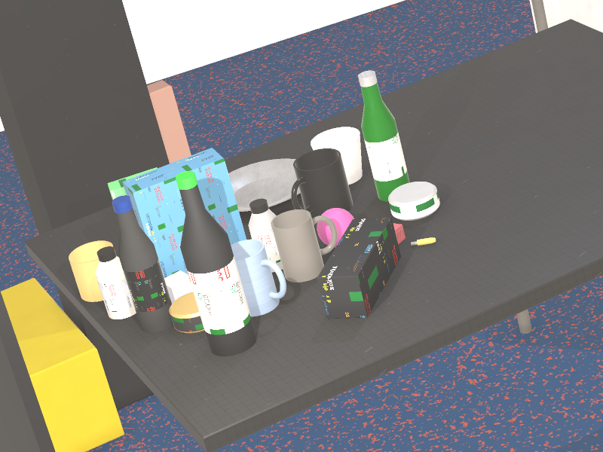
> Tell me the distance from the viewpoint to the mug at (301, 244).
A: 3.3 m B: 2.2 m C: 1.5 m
A
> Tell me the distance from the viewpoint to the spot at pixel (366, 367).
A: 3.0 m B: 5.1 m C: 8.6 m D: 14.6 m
A
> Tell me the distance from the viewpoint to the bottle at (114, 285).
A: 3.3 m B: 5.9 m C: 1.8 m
A
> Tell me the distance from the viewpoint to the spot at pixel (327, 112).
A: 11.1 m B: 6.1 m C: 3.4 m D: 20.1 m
B
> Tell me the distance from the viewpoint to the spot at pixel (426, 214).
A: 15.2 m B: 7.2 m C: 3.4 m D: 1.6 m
C
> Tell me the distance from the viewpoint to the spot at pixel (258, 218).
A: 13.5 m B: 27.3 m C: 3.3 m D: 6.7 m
C
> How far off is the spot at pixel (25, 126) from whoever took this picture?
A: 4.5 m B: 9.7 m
A
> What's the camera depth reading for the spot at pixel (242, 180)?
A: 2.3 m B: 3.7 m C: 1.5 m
B
